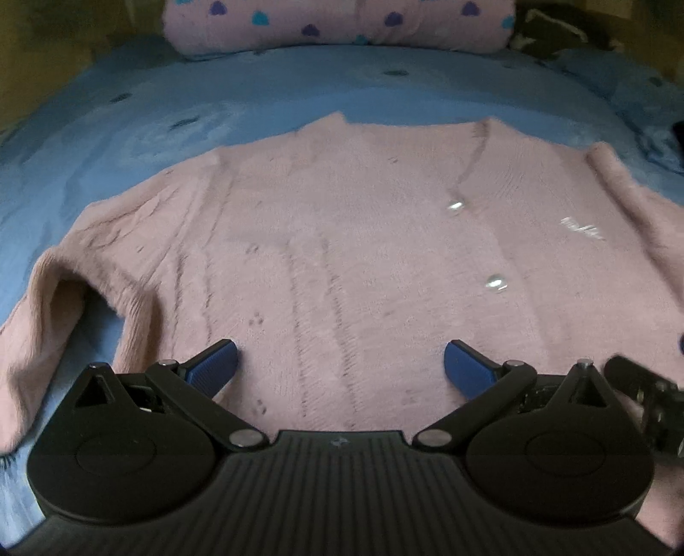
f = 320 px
> distance camera the spot at (386, 136)
Use m. Roughly is fine. Leave out the unit.
0.29
> Find the real distance, not the image one, between the spot at (295, 263) and the spot at (131, 329). Use m. Roughly is fine. Leave out the unit.
0.10
> Which is farther away in this picture, the spot at (230, 33) or the spot at (591, 357)?
spot at (230, 33)
> Depth comparison between the spot at (608, 352) and the spot at (242, 150): which is farther?
spot at (242, 150)
